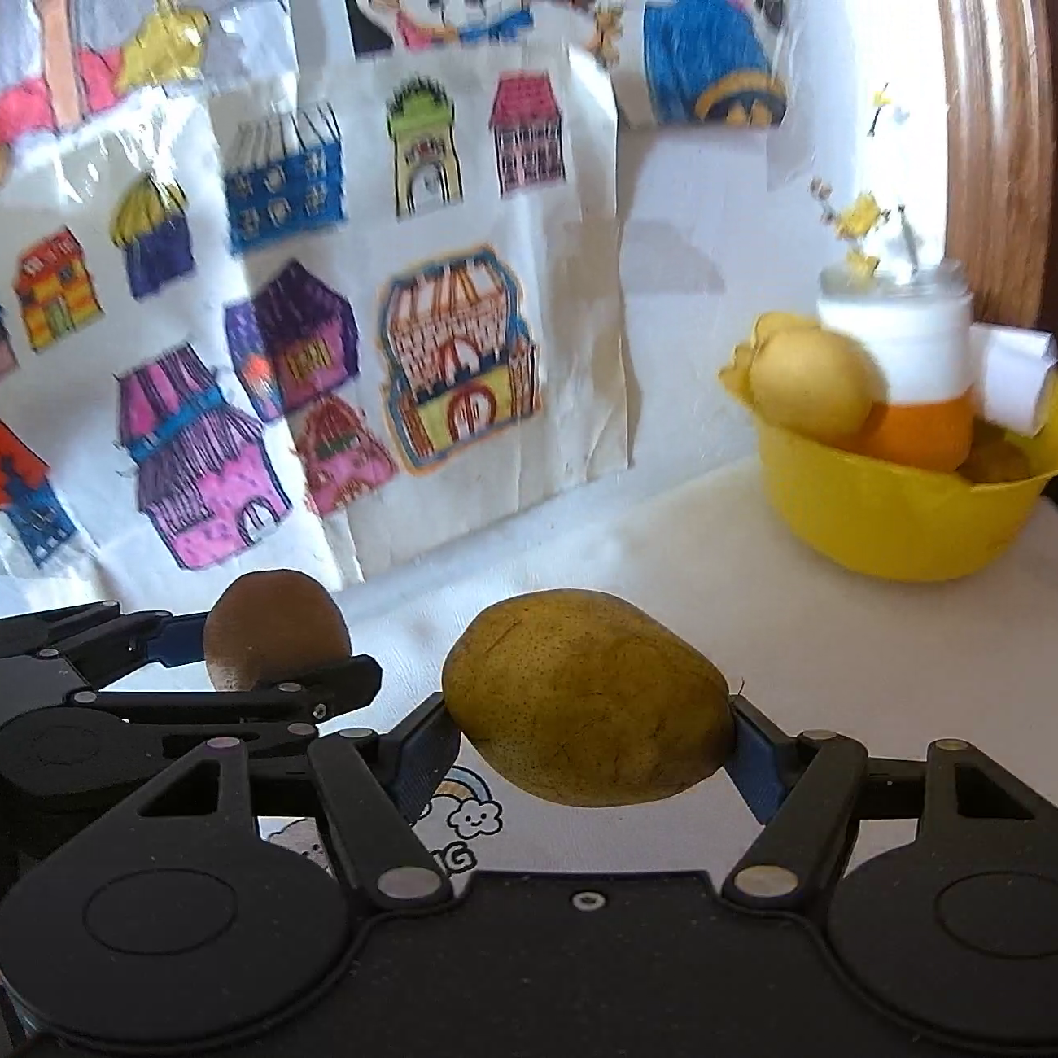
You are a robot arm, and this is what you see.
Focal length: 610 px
In a horizontally flipped print of this photo, which half, right or left, should you tell a friend to check for the brown kiwi at 277,626?
Right
If the brown kiwi at 277,626 is dragged toward the yellow fruit at 570,688, which side of the brown kiwi at 277,626 trails, right or left?
Left
